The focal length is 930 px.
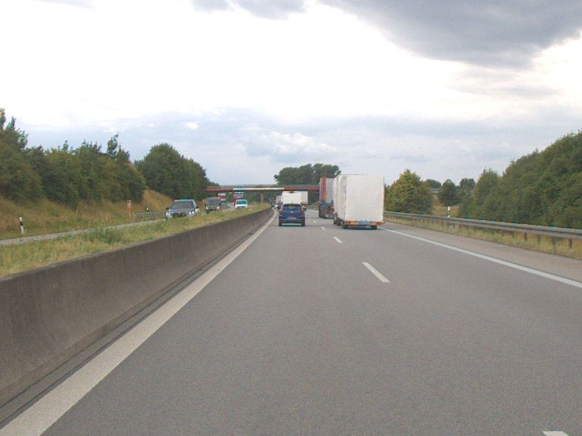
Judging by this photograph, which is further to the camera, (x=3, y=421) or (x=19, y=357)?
(x=19, y=357)

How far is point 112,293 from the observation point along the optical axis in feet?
39.1

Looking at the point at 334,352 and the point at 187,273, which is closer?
the point at 334,352

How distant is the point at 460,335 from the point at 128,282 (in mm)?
4773

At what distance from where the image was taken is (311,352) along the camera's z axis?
945 centimetres

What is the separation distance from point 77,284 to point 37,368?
2.45m

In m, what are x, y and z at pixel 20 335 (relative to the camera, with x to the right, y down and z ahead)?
(-2.30, 0.95, 8.07)

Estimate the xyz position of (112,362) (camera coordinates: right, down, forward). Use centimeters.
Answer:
(-165, 129, 879)

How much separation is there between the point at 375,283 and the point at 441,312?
4493 millimetres

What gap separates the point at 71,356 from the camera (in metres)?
9.05

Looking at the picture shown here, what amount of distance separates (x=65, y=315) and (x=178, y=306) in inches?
163

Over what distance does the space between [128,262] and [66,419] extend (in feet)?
22.4

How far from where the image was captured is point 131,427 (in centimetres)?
632

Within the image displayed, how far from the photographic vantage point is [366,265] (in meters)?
22.5

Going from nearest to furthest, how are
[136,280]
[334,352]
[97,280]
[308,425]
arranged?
[308,425]
[334,352]
[97,280]
[136,280]

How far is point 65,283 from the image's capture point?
9.73 m

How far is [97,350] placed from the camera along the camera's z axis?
375 inches

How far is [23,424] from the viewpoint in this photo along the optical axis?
21.0 ft

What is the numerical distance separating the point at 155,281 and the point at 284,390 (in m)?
7.62

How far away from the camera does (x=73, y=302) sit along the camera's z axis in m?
9.96

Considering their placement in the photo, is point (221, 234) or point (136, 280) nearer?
point (136, 280)

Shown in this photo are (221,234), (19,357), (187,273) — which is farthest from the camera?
(221,234)

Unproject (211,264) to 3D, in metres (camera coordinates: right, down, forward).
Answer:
(-1.90, 1.05, 22.55)
